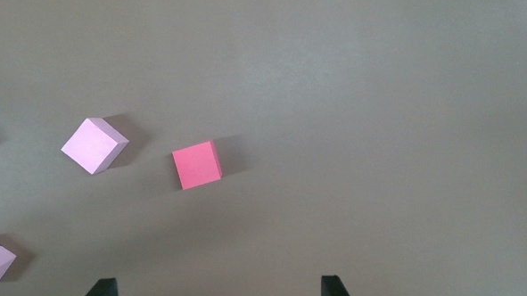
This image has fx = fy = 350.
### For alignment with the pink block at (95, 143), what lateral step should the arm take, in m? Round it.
0.20 m left, approximately.

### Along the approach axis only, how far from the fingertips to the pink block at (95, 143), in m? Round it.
Roughly 0.35 m.

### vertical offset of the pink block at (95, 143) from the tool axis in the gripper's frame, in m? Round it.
0.04 m up relative to the gripper axis.

